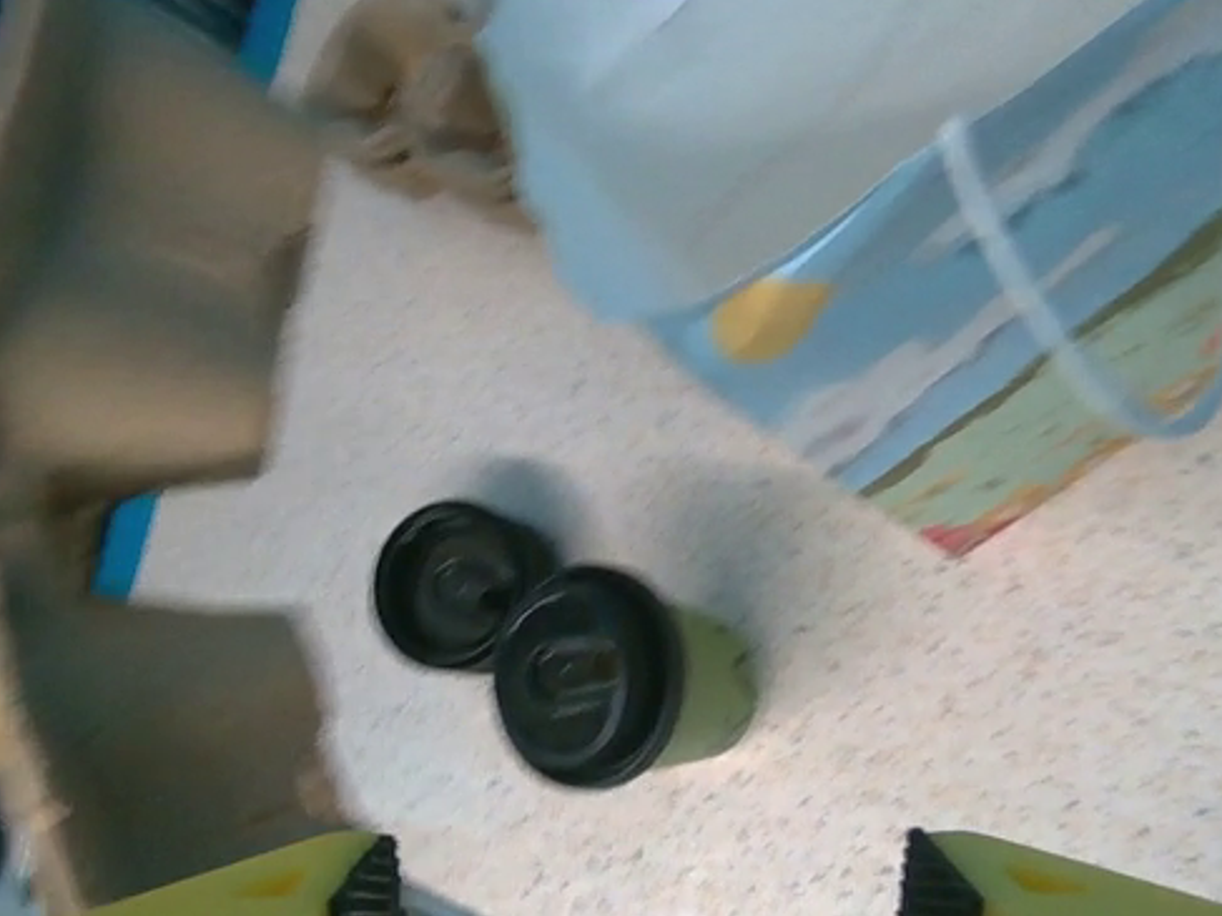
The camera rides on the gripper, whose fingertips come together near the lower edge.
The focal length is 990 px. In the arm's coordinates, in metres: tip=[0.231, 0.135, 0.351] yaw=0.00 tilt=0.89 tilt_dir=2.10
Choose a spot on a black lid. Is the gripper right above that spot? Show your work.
Black lid: at (590, 648)
Where the gripper would land: (1125, 805)
Gap right in the image ≈ -0.163 m
Gap up in the image ≈ 0.061 m
Image right, in the arm's axes = (cos(yaw), sin(yaw)) = (cos(0.00), sin(0.00)) = (1.000, 0.000)
Image up, in the arm's axes = (-sin(yaw), cos(yaw)) = (0.000, 1.000)
Move = gap right × image right + gap up × image up = -0.163 × (1.000, 0.000) + 0.061 × (0.000, 1.000) = (-0.163, 0.061) m
Goal = tip + move = (0.231, 0.135) + (-0.163, 0.061) = (0.068, 0.196) m
Distance to move = √((-0.163)² + 0.061²) = 0.174 m
Lined up (within 0.02 m)? 0.174 ≥ 0.02, so no
